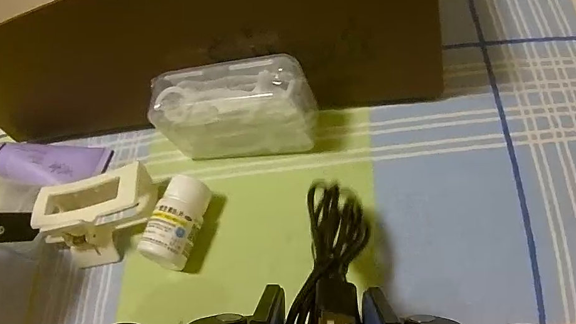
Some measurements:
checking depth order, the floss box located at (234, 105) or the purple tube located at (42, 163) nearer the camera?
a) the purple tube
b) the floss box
b
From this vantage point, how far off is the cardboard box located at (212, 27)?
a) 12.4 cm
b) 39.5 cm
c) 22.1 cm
c
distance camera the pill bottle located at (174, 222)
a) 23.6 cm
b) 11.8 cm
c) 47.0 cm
a
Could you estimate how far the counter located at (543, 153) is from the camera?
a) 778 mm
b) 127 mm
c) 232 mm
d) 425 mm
c
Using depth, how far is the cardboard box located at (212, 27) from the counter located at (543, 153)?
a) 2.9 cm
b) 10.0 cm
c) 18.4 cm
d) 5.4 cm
c
